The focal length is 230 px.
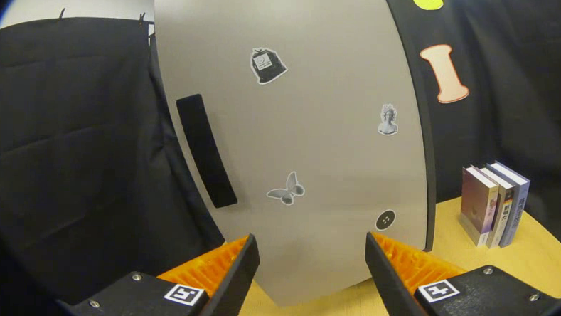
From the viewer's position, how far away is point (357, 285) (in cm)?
52.5

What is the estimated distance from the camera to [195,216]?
1.12 metres

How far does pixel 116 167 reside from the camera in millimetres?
862

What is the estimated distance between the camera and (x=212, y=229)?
1.13 metres

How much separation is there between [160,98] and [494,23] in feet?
5.47

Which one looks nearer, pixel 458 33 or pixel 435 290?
pixel 435 290

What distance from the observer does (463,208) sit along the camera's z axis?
0.52m

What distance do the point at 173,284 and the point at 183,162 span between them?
3.604 ft

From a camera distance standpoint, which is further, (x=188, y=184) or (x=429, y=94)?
(x=188, y=184)

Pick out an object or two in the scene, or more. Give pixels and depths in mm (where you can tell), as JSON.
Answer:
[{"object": "closed cabinet door", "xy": [294, 108]}, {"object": "books", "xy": [489, 202], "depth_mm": 360}]

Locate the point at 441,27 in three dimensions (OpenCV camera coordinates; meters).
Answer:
(0.687, -0.654, 0.684)

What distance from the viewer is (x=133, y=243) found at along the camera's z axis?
2.736 ft

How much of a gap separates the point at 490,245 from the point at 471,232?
0.09 meters

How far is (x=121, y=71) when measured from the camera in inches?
36.47

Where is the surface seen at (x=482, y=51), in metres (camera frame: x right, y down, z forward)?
(0.864, -0.521, 0.620)

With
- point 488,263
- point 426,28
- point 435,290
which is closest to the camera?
point 435,290

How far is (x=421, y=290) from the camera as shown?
0.07m

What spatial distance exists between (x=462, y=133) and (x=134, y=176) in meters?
1.47
